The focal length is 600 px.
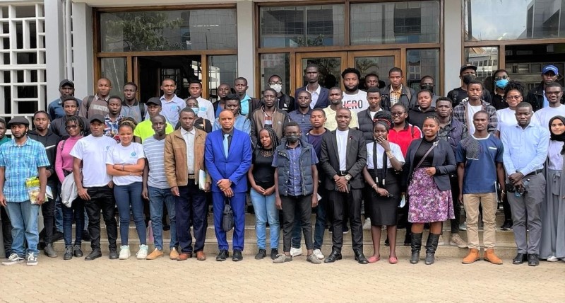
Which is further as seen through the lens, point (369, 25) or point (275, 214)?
point (369, 25)

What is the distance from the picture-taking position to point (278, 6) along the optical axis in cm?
1127

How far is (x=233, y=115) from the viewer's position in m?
8.07

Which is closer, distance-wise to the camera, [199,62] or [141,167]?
[141,167]

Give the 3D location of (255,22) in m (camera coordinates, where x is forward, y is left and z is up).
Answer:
(11.23, 0.51, 2.40)

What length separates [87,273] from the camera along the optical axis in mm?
7324

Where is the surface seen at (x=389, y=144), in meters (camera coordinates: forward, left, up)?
(7.56, -1.34, 0.08)

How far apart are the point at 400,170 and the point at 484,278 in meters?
1.60

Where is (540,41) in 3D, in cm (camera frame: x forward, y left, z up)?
(1056, -451, 192)

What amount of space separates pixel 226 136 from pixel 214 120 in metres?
1.33

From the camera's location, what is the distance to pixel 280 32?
1127 cm

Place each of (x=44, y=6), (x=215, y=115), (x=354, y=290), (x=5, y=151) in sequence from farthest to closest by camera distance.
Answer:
(x=44, y=6)
(x=215, y=115)
(x=5, y=151)
(x=354, y=290)

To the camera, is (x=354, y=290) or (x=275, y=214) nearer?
(x=354, y=290)

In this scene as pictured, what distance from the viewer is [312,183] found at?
7668 millimetres

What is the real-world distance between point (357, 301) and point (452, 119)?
3092mm

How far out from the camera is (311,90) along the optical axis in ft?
30.5

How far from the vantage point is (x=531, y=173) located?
7496 mm

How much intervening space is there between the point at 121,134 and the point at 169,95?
5.43 ft

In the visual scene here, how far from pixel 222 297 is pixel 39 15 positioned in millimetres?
7844

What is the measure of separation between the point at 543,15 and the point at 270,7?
4857 mm

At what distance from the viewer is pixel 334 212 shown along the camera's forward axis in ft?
25.3

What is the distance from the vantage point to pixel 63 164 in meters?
8.22

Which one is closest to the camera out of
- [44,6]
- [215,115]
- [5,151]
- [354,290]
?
[354,290]
